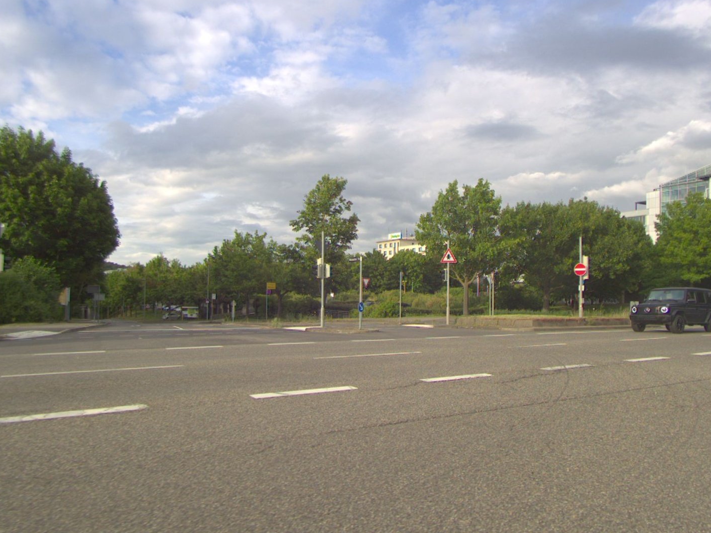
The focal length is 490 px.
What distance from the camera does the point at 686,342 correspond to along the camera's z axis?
14394 mm

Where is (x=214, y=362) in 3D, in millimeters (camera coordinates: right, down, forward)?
(-2732, 1786, 9460)

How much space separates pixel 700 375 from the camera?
852 cm

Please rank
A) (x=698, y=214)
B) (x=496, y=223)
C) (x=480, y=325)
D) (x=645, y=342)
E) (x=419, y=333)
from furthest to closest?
1. (x=698, y=214)
2. (x=496, y=223)
3. (x=480, y=325)
4. (x=419, y=333)
5. (x=645, y=342)

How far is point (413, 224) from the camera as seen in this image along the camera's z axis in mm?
43562

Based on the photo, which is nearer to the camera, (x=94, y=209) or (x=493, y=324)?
(x=493, y=324)

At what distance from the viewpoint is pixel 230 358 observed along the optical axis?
10.1 metres

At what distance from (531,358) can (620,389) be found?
127 inches

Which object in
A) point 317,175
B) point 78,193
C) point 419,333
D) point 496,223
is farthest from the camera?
point 317,175

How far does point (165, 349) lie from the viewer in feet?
37.7

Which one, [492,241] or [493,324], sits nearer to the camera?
[493,324]

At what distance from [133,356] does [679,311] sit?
72.5 ft

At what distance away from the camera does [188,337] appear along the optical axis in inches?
580

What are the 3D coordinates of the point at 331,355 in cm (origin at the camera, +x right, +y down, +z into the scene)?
(-53, 187, 1076)

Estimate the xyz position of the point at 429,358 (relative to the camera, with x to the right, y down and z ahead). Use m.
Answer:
(1.53, 1.85, 10.32)

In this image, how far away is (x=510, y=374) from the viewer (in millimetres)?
8504

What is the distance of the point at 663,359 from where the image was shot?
10.6 m

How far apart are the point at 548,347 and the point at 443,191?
29.9m

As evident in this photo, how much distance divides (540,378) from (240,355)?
598cm

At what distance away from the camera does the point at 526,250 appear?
42.6 meters

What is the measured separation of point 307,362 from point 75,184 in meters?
30.8

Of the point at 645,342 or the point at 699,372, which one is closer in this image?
the point at 699,372

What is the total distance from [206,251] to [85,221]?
40155 millimetres
